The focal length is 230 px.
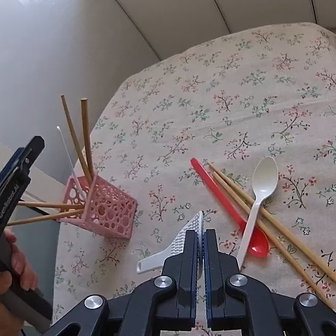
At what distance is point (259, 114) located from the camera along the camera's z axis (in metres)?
0.334

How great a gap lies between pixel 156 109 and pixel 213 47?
21.4cm

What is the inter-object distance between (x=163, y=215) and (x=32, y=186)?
1.011 feet

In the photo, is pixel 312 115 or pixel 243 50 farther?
pixel 243 50

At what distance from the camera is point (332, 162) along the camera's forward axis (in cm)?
22.7

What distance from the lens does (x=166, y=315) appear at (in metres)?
0.065

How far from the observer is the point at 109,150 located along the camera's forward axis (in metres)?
0.508

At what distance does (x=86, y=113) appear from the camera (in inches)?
9.90

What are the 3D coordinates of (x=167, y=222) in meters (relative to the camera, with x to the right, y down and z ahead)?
(-0.001, 0.080, 0.323)

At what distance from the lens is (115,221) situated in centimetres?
32.6

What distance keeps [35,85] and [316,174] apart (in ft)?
2.341

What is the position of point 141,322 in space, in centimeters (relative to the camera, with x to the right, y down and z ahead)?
(-1.0, 4.7, 5.7)

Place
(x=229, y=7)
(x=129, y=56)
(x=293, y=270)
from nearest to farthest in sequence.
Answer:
(x=293, y=270), (x=229, y=7), (x=129, y=56)

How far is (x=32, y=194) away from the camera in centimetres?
42.4

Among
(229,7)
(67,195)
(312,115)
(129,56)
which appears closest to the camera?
(312,115)

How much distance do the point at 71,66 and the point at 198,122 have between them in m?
0.545

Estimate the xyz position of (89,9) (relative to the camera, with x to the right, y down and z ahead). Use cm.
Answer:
(-34.3, -64.0, 70.6)

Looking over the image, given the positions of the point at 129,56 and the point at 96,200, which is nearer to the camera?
the point at 96,200

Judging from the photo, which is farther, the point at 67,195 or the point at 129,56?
the point at 129,56

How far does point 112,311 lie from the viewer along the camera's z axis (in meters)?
0.067

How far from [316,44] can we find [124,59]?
2.516ft

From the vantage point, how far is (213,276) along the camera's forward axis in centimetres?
8.0

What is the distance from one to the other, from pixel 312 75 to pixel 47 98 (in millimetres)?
683
